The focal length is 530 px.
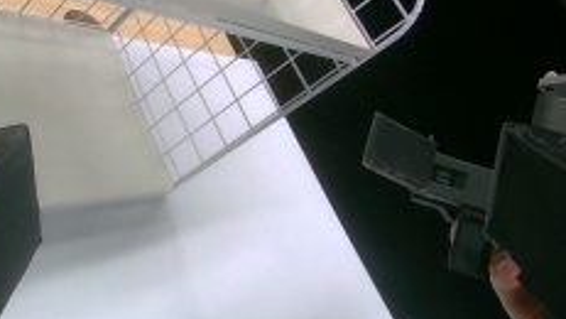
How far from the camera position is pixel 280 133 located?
626 mm

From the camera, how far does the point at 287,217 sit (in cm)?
55.1

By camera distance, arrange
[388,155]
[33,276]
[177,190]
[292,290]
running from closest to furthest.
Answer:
[388,155] < [33,276] < [177,190] < [292,290]

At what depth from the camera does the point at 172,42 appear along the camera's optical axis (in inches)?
20.28

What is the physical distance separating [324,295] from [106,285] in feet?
0.838

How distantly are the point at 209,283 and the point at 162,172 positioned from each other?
0.091 metres

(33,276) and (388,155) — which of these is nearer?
(388,155)

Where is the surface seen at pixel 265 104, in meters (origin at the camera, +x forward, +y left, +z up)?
(0.631, 0.022, 0.066)

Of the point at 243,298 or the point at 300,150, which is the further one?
the point at 300,150

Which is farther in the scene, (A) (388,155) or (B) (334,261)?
(B) (334,261)

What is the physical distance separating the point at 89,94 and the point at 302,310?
26.8 cm

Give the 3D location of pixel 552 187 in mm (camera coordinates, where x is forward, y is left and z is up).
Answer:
(87, -40, -4)

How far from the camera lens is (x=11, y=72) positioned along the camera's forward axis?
0.332 metres

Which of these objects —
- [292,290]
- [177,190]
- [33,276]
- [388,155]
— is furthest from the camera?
[292,290]

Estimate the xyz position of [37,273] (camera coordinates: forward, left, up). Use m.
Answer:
(0.297, 0.142, -0.067)

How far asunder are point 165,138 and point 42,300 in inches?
7.36

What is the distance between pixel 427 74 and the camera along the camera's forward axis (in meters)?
1.249

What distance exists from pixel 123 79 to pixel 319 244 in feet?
0.894

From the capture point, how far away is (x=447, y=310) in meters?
1.185

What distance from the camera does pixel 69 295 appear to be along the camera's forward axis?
30.8cm

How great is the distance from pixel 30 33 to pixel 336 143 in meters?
1.026

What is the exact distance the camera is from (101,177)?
0.355 metres

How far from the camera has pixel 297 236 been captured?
0.546 m
